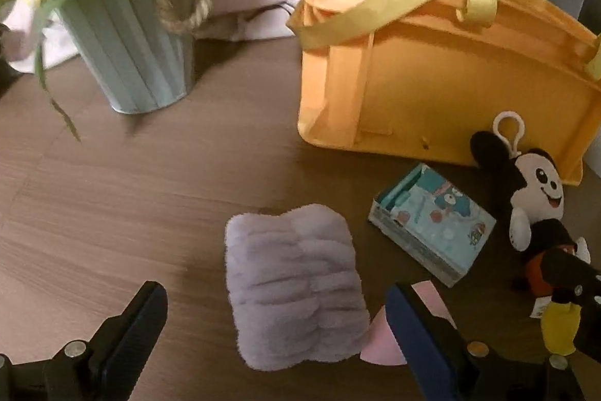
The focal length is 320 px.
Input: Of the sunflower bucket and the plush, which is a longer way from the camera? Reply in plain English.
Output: The sunflower bucket is the more distant one.
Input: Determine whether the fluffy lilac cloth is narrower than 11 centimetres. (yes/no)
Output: yes
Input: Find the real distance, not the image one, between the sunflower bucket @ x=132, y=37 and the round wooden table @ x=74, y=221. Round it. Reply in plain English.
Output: 15 centimetres or so.
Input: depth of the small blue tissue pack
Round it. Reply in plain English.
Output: The small blue tissue pack sits about 17 centimetres away.
